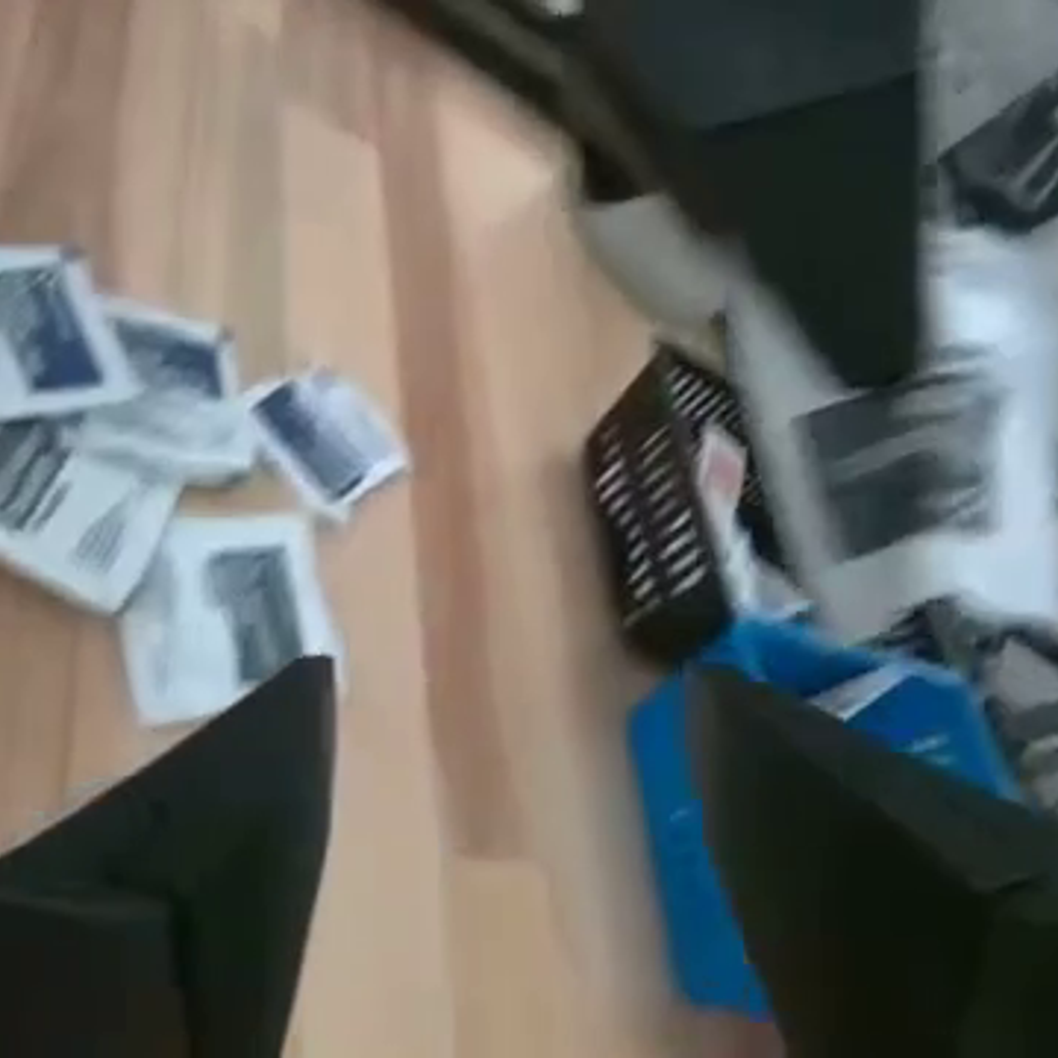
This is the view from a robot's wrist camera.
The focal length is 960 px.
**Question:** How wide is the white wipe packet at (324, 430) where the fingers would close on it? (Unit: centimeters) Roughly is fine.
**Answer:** Around 4 cm

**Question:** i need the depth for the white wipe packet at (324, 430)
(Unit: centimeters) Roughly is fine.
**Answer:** Around 29 cm

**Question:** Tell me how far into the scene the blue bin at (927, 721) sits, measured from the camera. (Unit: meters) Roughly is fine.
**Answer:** Around 0.36 m

